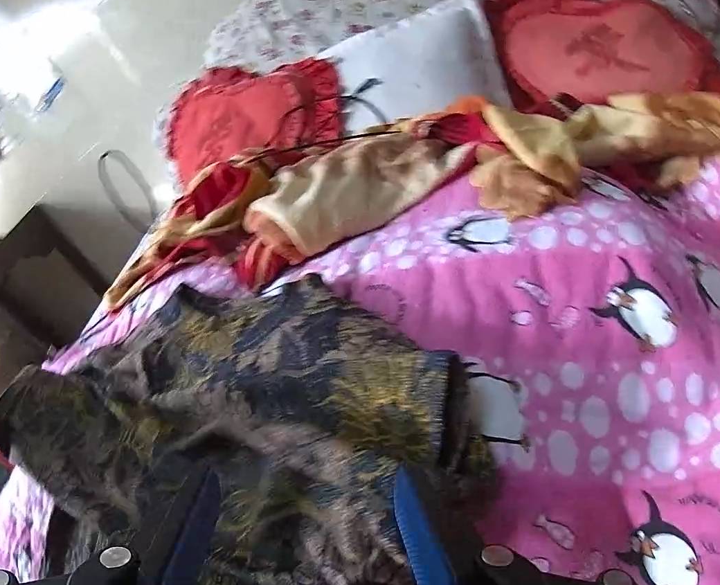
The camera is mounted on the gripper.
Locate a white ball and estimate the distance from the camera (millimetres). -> No white ball in view, so I can't say.
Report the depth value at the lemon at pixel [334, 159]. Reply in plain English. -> The camera can't see the lemon from here.
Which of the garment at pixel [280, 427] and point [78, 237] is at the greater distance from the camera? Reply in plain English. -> Of the garment at pixel [280, 427] and point [78, 237], the one farther from the camera is point [78, 237].
